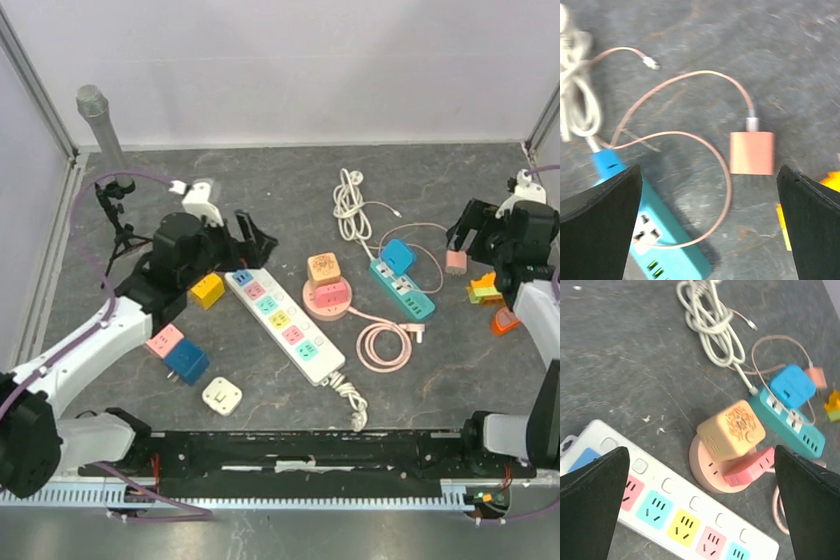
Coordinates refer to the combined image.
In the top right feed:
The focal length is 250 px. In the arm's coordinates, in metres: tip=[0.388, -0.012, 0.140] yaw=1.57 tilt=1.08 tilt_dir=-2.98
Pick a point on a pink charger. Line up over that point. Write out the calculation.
Pink charger: at (751, 153)
Going straight down, the gripper lands at: (740, 175)
Offset right in the picture ≈ 0.011 m
Offset up in the picture ≈ 0.021 m
Picture right, in the arm's axes = (cos(yaw), sin(yaw)) = (cos(1.57), sin(1.57)) = (0.001, 1.000)
Picture up, in the arm's axes = (-sin(yaw), cos(yaw)) = (-1.000, 0.001)
Move = offset right * picture right + offset up * picture up = 0.011 * (0.001, 1.000) + 0.021 * (-1.000, 0.001) = (-0.021, 0.011) m
New position = tip + move = (0.388, -0.012) + (-0.021, 0.011) = (0.367, -0.001) m
Distance to move = sqrt((-0.021)^2 + 0.011^2) = 0.024 m
Lined up before the move (within 0.02 m)? 0.024 >= 0.02, so no
